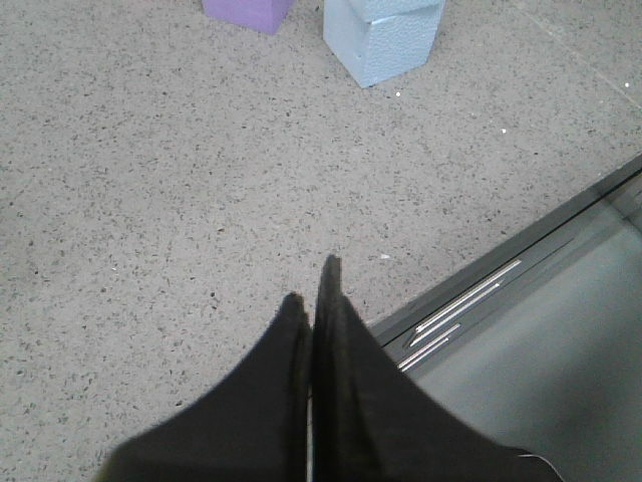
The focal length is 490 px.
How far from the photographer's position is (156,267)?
0.289 m

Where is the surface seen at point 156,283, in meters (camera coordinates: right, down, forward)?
(-0.095, 0.037, 0.284)

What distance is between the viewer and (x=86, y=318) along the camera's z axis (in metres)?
0.272

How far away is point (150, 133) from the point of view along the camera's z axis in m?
0.338

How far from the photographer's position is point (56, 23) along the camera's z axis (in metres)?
0.388

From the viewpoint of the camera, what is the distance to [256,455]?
2.15 inches

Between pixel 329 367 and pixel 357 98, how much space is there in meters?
0.301

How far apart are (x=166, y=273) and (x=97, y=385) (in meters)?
0.067

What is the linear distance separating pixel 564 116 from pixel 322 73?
0.599 ft

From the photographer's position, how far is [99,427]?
0.804ft

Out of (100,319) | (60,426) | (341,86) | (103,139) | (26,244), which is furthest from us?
(341,86)

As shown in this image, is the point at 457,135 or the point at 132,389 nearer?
the point at 132,389

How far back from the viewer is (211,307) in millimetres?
278

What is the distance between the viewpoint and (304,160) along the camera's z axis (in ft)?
1.097

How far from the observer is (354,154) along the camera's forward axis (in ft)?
1.113

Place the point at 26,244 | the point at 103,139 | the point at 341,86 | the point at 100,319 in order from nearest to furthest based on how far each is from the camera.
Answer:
the point at 100,319 < the point at 26,244 < the point at 103,139 < the point at 341,86

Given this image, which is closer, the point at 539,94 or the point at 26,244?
the point at 26,244

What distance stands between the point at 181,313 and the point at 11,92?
213 millimetres

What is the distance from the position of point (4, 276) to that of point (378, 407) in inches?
11.20

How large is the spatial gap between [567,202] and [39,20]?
1.364ft

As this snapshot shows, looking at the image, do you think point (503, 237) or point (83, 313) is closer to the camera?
point (83, 313)

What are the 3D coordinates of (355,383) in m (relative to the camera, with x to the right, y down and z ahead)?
(0.005, 0.025, 0.074)

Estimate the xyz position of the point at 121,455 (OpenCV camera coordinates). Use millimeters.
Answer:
(-21, 25, 53)
